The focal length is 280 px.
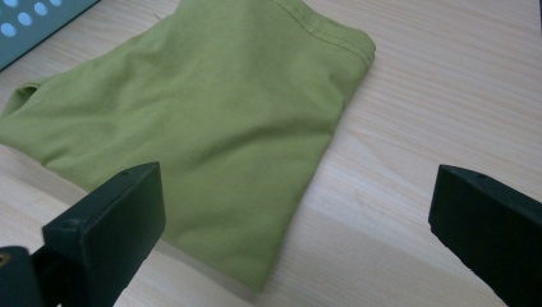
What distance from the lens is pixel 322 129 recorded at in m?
0.19

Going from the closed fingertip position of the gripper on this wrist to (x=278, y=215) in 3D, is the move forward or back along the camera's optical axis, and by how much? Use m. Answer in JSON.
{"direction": "forward", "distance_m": 0.044}

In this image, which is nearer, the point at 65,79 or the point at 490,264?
the point at 490,264

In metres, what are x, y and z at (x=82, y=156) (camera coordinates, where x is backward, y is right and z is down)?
(-0.160, -0.109, 0.002)

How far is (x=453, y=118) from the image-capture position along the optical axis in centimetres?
22.4

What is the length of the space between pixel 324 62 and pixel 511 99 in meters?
0.17

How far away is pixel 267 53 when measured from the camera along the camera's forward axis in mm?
207

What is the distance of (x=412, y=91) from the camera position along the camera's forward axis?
0.772 ft

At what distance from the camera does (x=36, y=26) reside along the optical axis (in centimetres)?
22.6

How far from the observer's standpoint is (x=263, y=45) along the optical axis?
20.8cm

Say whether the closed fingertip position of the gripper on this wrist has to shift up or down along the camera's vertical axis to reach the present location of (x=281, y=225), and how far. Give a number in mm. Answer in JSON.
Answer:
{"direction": "down", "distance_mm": 34}

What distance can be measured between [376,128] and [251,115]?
10.0 centimetres

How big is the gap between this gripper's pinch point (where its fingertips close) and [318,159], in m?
0.08

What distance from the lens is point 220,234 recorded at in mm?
149

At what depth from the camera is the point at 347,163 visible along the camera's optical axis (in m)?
0.20

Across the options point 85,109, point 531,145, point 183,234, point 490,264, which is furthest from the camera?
point 531,145

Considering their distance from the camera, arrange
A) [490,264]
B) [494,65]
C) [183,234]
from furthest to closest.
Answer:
[494,65], [183,234], [490,264]

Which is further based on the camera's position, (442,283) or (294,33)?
(294,33)

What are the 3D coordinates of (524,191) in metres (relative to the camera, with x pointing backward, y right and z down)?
(-0.193, 0.178, 0.027)

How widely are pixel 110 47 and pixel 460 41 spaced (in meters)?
0.33

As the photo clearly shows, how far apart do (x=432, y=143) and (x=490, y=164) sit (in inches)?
1.68

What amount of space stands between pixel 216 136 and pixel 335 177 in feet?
0.28

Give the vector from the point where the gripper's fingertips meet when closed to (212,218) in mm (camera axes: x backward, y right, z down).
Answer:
(-39, -40, 29)

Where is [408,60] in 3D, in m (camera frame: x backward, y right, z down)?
(-0.255, 0.127, -0.085)

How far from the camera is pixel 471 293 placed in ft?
0.52

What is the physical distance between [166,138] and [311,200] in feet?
0.32

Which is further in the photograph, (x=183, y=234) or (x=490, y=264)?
(x=183, y=234)
